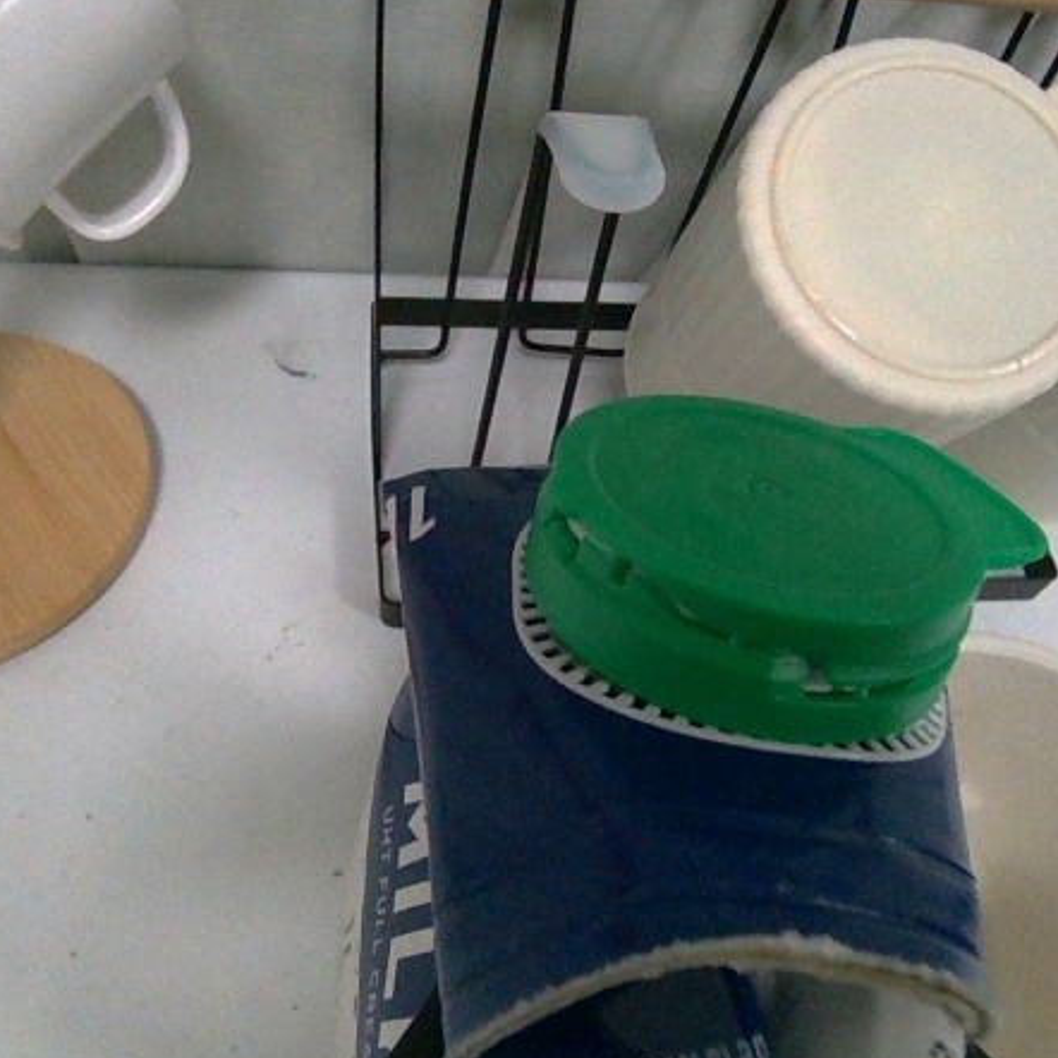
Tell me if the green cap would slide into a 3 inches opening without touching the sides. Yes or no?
Yes
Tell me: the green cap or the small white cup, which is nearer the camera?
The green cap.
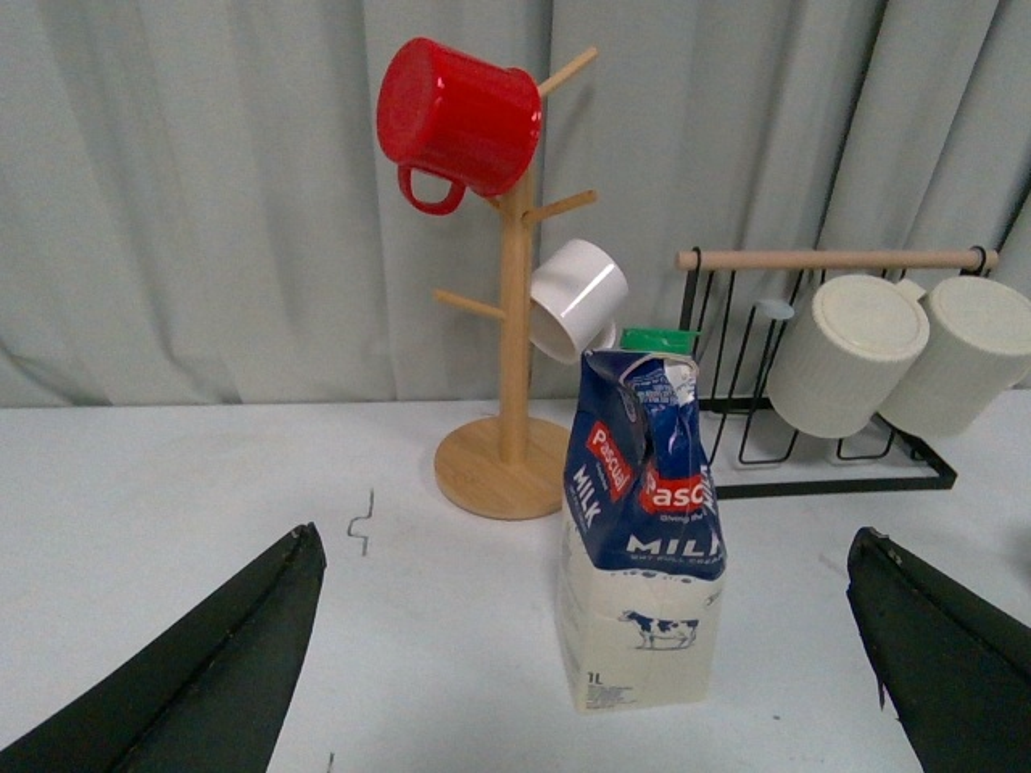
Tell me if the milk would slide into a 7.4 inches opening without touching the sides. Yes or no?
Yes
